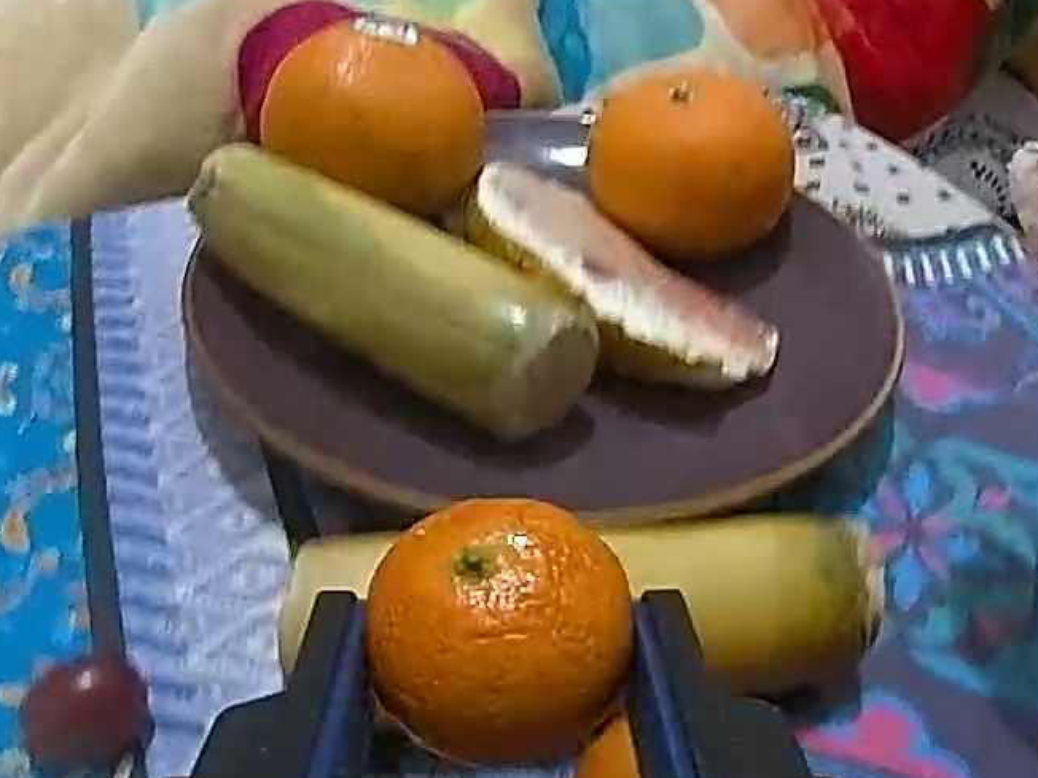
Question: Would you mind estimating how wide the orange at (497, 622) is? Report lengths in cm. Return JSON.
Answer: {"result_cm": 3.1}

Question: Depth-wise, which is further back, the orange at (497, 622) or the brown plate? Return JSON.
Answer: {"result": "brown plate"}

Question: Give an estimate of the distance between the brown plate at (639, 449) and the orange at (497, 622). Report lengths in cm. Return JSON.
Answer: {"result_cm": 12.8}

